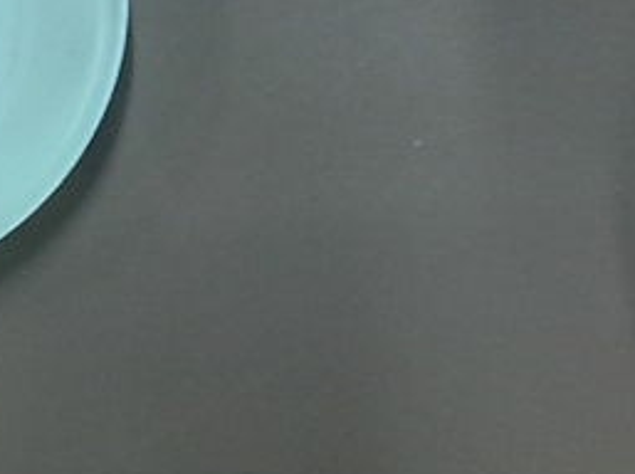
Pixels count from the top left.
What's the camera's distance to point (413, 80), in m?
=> about 0.338 m
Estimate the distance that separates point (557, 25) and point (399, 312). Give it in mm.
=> about 95 mm
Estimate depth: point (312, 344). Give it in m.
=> about 0.334 m
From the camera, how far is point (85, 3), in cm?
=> about 34.1 cm
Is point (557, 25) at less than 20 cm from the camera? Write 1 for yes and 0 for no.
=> 0
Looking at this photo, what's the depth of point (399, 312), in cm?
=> about 33.4 cm
